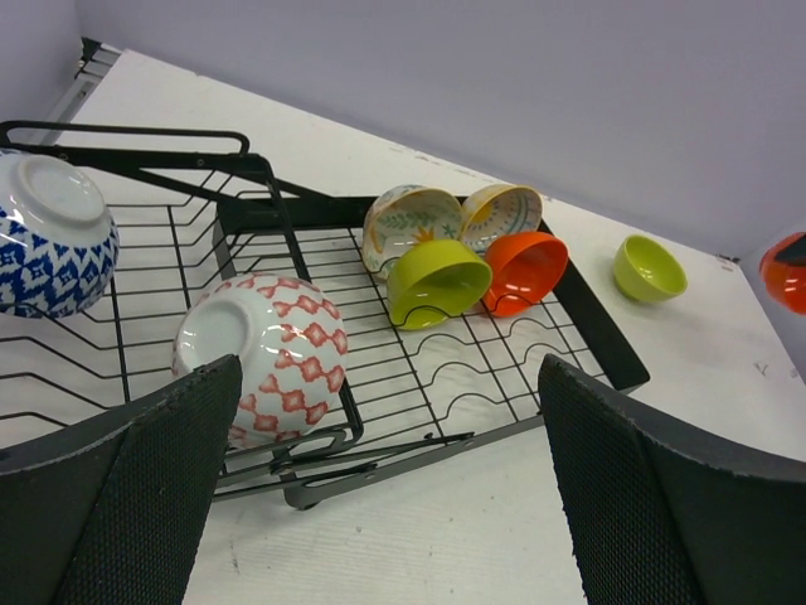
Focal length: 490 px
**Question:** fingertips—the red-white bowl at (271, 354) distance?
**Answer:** 0.137 metres from the fingertips.

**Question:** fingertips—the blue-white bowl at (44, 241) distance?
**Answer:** 0.239 metres from the fingertips.

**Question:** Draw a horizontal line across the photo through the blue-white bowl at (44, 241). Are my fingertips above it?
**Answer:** No.

